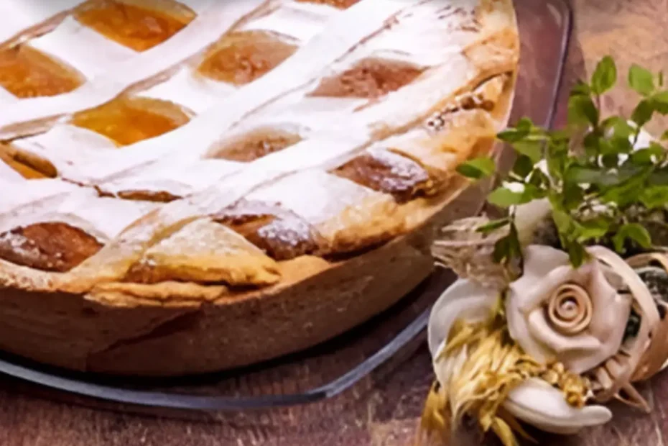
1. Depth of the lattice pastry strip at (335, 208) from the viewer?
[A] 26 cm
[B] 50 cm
B
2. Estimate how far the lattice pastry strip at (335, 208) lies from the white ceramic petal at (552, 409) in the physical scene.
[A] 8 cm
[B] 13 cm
B
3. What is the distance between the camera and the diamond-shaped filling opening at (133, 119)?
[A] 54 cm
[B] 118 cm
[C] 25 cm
A
